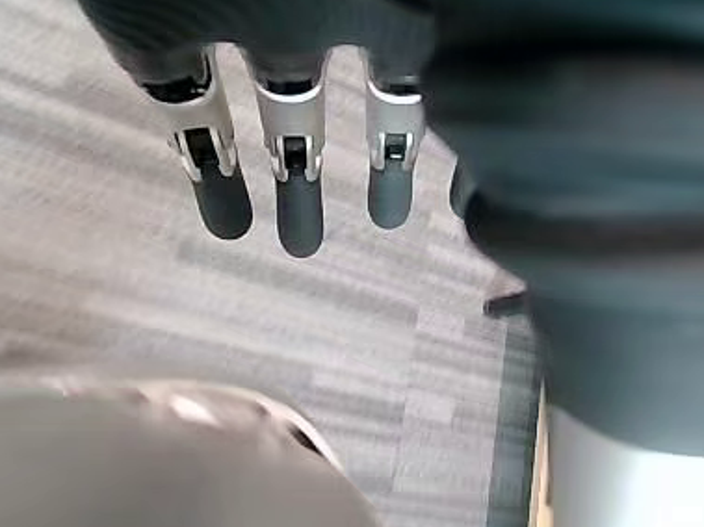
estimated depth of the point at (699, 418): 6.1 centimeters
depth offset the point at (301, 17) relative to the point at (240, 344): -49.8 centimeters
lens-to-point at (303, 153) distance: 15.8 centimeters
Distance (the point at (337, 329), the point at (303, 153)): 48.9 centimeters
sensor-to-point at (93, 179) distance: 54.2 centimeters
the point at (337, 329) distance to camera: 63.5 centimeters
